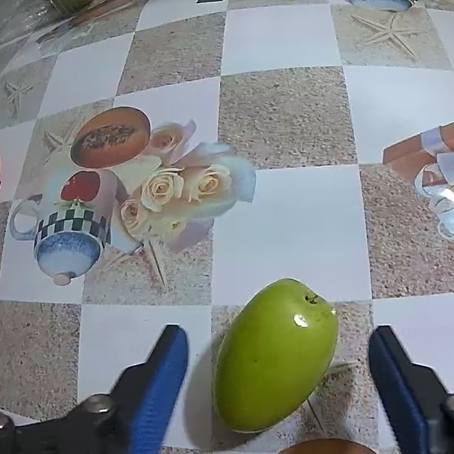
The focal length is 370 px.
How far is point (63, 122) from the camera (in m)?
0.20
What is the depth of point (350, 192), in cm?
15.9
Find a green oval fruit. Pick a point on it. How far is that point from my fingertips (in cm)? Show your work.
Where the fingertips would meet: at (277, 339), depth ≈ 12.9 cm
Green oval fruit: at (278, 346), depth ≈ 11.0 cm
Forward = object depth - fingertip depth = 11.0 - 12.9 = -1.9 cm
Right of the fingertips ≈ 0.0 cm
Down from the fingertips ≈ -0.3 cm
Distance = √(forward² + right² + down²) = √((-1.9)² + 0.0² + (-0.3)²) = 1.9 cm
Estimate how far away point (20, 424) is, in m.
0.14
